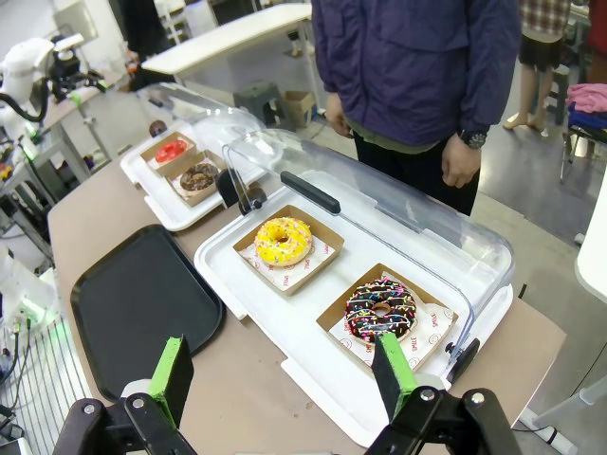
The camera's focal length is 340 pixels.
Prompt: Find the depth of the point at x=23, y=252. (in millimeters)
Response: Estimated at 1979 millimeters.

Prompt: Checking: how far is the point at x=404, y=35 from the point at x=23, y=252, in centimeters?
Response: That's roughly 277.8 centimeters.

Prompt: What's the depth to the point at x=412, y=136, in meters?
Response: I'd say 0.674 meters.

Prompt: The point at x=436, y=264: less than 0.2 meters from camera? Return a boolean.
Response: False

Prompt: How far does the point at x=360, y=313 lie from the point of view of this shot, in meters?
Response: 0.430 meters.

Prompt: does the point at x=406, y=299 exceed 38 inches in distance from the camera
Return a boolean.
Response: False

